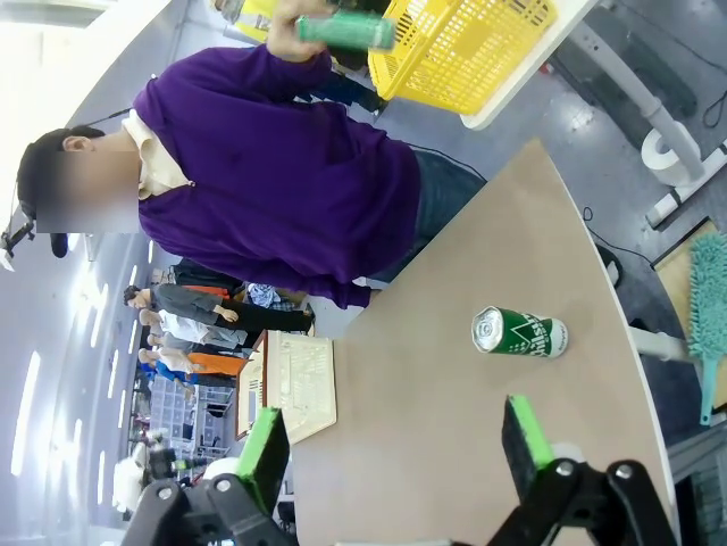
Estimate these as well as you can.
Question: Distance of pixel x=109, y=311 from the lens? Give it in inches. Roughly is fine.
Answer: 209

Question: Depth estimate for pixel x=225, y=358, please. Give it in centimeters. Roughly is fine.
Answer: 398

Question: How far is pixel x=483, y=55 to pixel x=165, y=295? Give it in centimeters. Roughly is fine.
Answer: 326

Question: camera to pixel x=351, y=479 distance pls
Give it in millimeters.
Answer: 950

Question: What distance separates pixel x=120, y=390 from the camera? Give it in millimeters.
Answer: 5715

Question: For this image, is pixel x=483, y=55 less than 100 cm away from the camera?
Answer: yes

